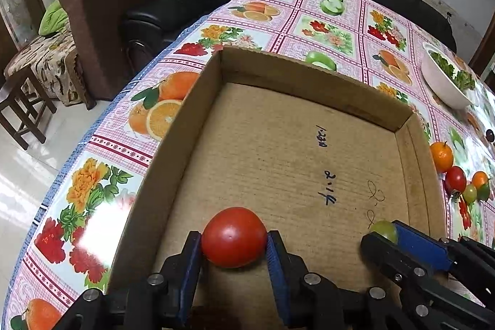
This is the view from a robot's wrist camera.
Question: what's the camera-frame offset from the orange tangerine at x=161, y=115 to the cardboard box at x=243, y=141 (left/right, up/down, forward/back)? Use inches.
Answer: right: 3 inches, down: 1 inch, back: 0 inches

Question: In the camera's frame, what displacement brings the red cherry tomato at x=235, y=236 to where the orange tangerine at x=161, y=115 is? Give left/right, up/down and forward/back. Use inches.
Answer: left: 2 inches, up: 3 inches, forward: 3 inches

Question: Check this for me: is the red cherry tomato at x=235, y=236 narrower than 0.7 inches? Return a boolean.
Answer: false

